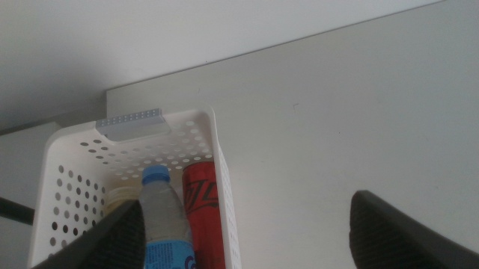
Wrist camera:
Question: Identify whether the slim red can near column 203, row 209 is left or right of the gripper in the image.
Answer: left

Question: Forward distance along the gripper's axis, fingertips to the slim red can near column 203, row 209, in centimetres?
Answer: 22.3 cm

